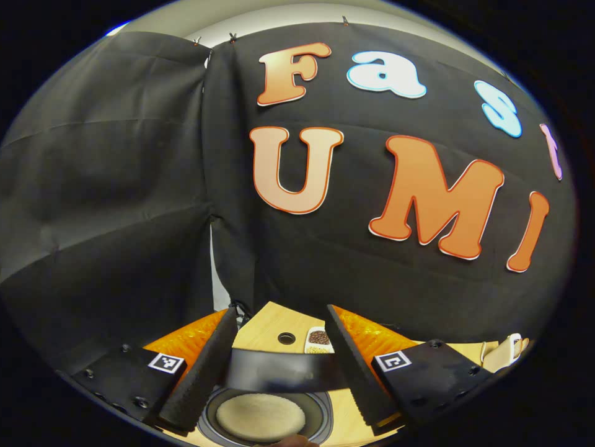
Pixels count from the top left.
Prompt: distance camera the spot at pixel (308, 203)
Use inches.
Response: Measured from the camera, the spot at pixel (308, 203) is 23.1 inches away.

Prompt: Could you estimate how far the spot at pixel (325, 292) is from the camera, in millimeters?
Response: The distance from the camera to the spot at pixel (325, 292) is 649 millimeters.

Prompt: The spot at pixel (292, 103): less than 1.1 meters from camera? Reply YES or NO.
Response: YES

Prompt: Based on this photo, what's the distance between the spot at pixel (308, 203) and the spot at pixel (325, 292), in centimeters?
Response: A straight line from the spot at pixel (308, 203) to the spot at pixel (325, 292) would be 35.3 centimeters long.

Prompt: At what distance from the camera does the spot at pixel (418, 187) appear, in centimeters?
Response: Seen from the camera, the spot at pixel (418, 187) lies at a depth of 43.1 centimeters.

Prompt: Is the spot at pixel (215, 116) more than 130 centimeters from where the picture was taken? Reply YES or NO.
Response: NO

